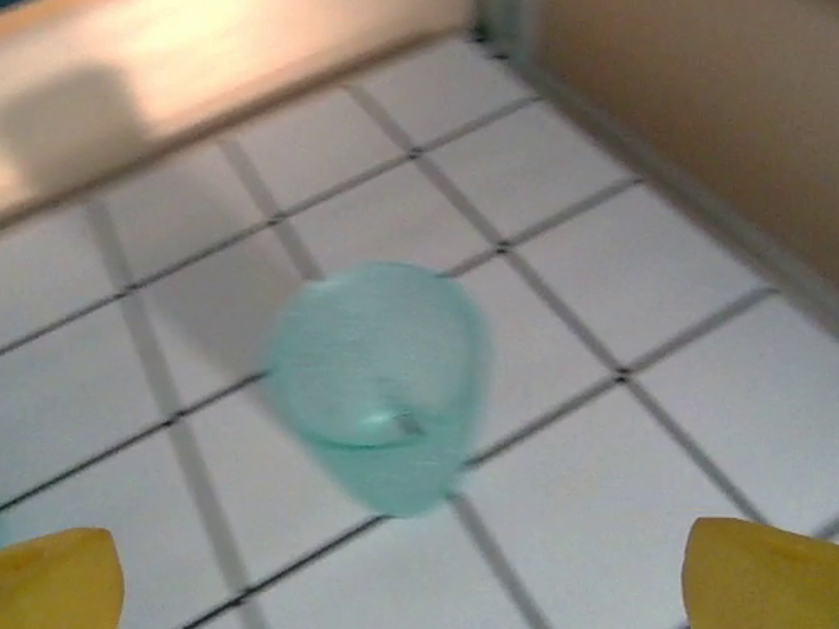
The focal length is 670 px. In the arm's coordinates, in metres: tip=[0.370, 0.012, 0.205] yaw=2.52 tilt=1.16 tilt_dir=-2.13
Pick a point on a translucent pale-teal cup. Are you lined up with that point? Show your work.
Translucent pale-teal cup: at (379, 385)
Going straight down, the gripper lands: below the image
Gap right in the image ≈ -0.024 m
Gap up in the image ≈ 0.114 m
Image right, in the arm's axes = (cos(yaw), sin(yaw)) = (cos(2.52), sin(2.52)) = (-0.813, 0.582)
Image up, in the arm's axes = (-sin(yaw), cos(yaw)) = (-0.582, -0.813)
Move = gap right × image right + gap up × image up = -0.024 × (-0.813, 0.582) + 0.114 × (-0.582, -0.813) = (-0.047, -0.107) m
New position = tip + move = (0.370, 0.012) + (-0.047, -0.107) = (0.323, -0.095) m
Distance to move = √((-0.047)² + (-0.107)²) = 0.117 m
Lined up (within 0.02 m)? 0.117 ≥ 0.02, so no
